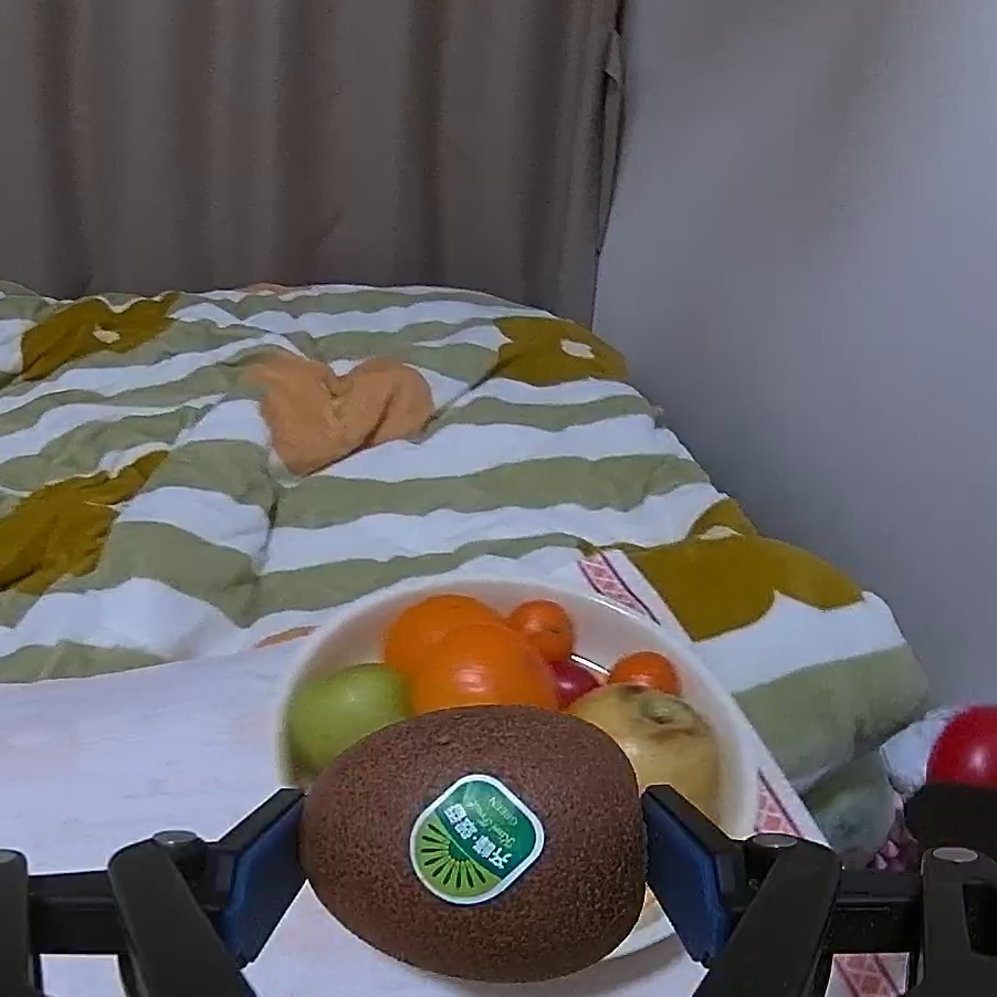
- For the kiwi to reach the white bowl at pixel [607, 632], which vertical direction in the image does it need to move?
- Up.
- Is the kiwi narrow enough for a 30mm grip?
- No.
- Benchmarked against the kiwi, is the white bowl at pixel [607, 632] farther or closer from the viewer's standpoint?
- Farther.
